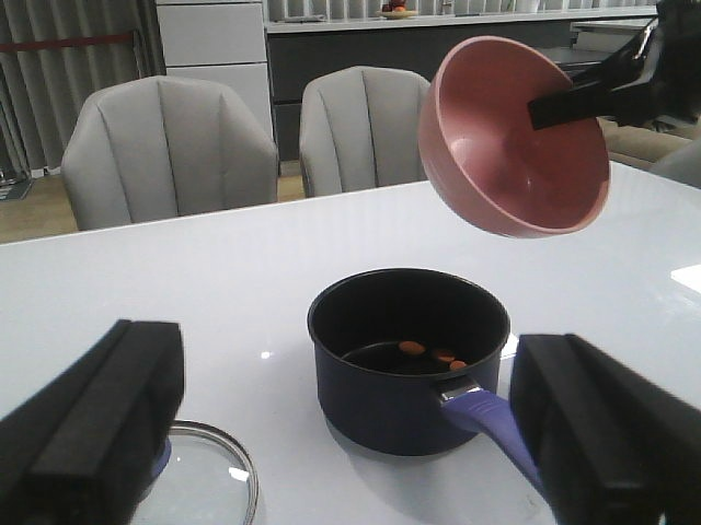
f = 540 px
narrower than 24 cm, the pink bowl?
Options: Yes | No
Yes
